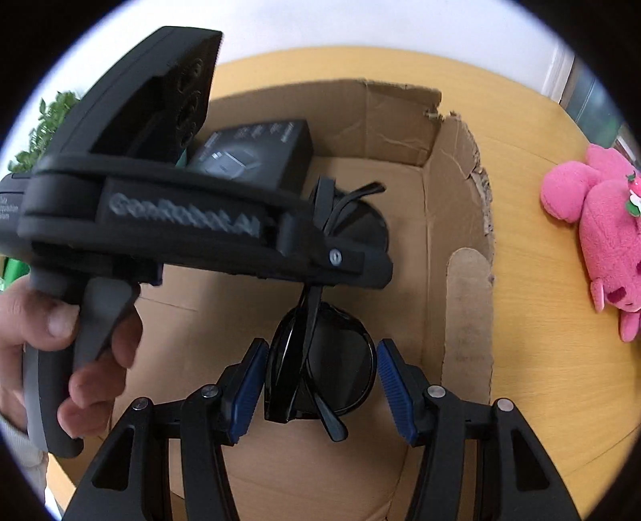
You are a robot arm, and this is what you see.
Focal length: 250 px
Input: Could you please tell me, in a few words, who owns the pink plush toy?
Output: Can't tell from the photo.
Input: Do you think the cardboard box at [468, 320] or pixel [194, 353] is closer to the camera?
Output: the cardboard box at [468, 320]
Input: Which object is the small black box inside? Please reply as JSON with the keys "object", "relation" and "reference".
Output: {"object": "small black box", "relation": "in", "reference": "brown cardboard box"}
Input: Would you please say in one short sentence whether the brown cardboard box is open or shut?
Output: The brown cardboard box is open.
